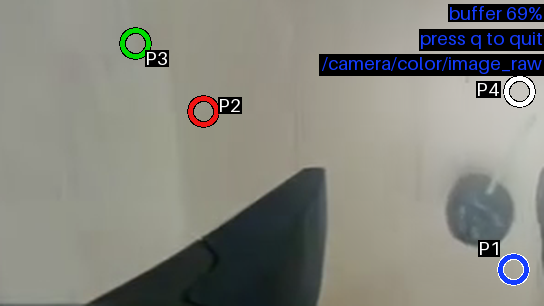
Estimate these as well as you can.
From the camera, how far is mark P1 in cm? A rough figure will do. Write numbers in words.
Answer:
Twenty-three centimetres
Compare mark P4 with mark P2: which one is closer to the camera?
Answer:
Mark P4
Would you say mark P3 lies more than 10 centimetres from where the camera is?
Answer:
Yes
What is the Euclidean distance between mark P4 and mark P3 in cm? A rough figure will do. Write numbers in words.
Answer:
Fourteen centimetres
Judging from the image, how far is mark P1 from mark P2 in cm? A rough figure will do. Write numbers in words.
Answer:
Fourteen centimetres
